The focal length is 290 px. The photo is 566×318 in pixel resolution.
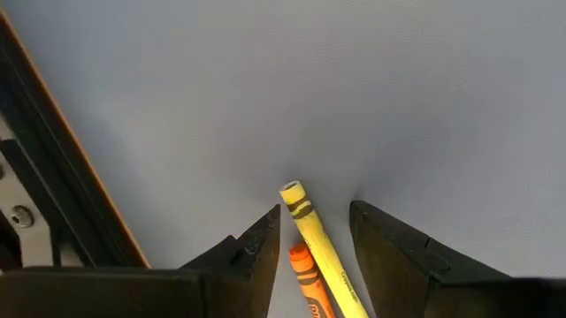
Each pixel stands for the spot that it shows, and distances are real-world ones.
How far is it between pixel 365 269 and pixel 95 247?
10.4 cm

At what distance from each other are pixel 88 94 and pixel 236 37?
0.061 m

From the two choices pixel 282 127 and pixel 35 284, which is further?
pixel 282 127

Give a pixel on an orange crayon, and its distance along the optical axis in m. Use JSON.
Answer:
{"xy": [302, 269], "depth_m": 0.104}

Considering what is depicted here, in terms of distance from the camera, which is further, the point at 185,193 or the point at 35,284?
the point at 185,193

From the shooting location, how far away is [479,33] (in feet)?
0.248

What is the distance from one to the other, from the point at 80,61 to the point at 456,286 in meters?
0.129

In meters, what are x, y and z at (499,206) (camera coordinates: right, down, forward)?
(0.067, 0.014, 0.089)

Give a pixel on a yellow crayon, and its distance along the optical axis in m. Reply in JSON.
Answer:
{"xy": [311, 238], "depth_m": 0.099}

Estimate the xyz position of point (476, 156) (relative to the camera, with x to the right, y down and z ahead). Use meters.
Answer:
(0.057, -0.002, 0.085)

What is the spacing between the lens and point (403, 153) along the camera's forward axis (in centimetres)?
8.9

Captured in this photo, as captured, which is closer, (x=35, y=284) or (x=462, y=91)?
(x=35, y=284)

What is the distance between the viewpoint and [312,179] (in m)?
0.098

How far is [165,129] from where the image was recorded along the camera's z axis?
10.3 centimetres

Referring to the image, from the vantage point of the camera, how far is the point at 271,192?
0.102 metres

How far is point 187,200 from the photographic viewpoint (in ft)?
0.363

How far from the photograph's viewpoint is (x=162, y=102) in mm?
100

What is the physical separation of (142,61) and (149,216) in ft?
0.199

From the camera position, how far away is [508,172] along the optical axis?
0.085 m
